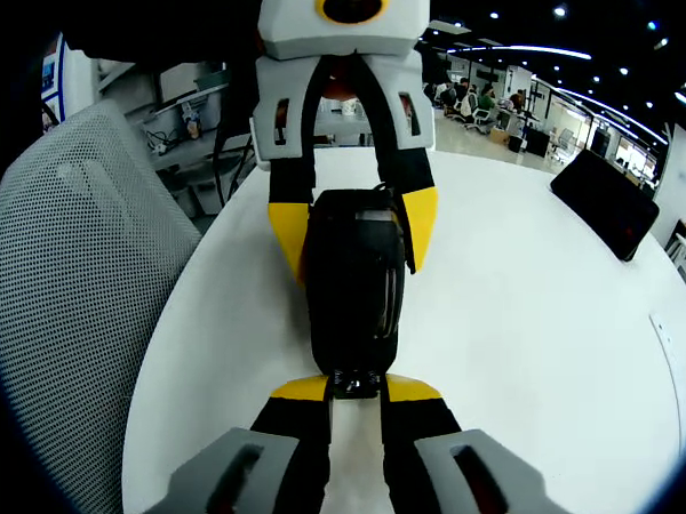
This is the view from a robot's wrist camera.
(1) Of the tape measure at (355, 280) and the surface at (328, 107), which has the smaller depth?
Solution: the tape measure at (355, 280)
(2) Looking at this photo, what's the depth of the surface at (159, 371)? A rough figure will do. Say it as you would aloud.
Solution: twelve centimetres
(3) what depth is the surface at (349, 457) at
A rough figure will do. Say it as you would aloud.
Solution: nine centimetres
